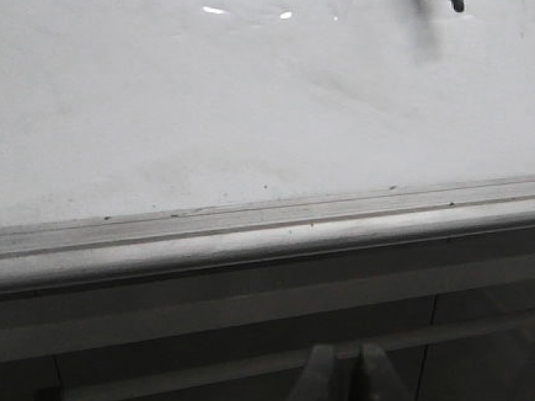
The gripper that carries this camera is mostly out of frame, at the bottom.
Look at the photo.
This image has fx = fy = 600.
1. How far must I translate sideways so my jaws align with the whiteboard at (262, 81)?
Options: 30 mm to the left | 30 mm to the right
30 mm to the left
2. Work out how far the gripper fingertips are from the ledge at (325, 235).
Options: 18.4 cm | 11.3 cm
11.3 cm
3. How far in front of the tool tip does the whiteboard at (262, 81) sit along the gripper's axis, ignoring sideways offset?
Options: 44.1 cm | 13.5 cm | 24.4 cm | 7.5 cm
13.5 cm
